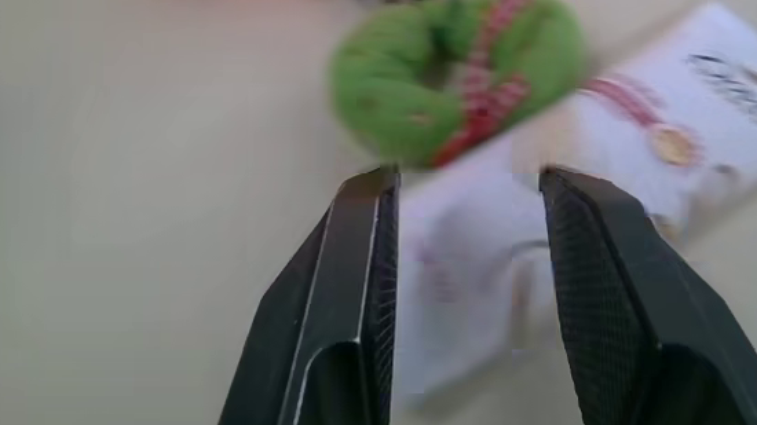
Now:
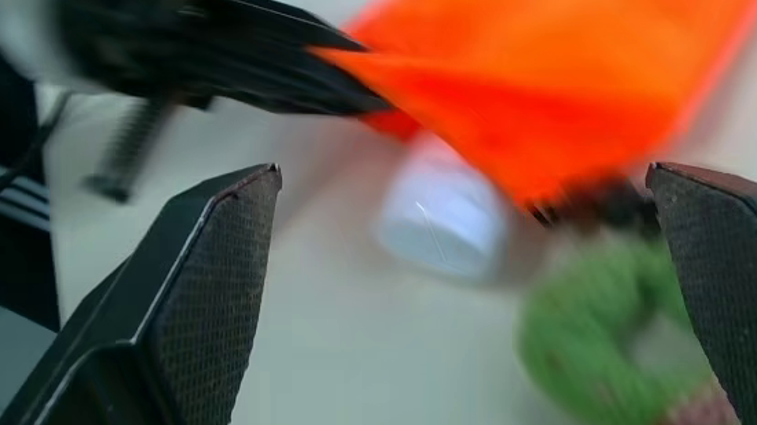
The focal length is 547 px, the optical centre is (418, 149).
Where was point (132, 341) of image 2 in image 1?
on the gripper
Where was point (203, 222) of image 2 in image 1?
on the gripper
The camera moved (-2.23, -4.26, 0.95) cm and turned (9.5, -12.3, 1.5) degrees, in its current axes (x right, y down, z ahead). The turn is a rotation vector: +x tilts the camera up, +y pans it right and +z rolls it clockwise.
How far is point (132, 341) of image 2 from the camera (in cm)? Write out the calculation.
Same point in image 1: it moves with the camera, so can't triangulate
Estimated depth ≈ 5.6 cm
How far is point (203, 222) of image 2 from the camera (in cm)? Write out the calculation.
Same point in image 1: it moves with the camera, so can't triangulate
Estimated depth ≈ 7.0 cm
